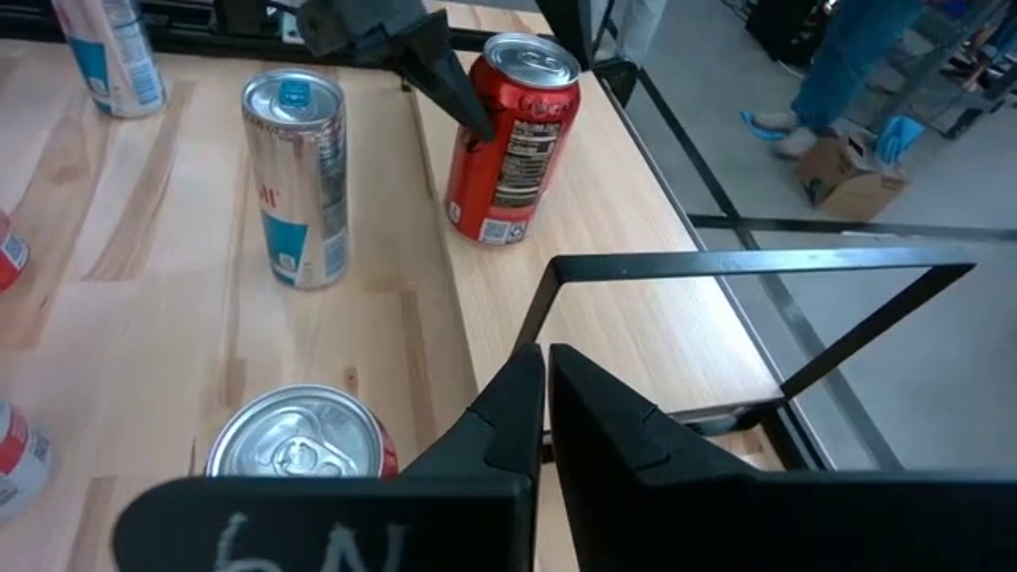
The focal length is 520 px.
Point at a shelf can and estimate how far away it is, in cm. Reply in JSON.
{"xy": [512, 143], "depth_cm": 28.4}
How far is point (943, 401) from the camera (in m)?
1.588
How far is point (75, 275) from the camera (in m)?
0.323
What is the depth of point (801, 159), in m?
2.232
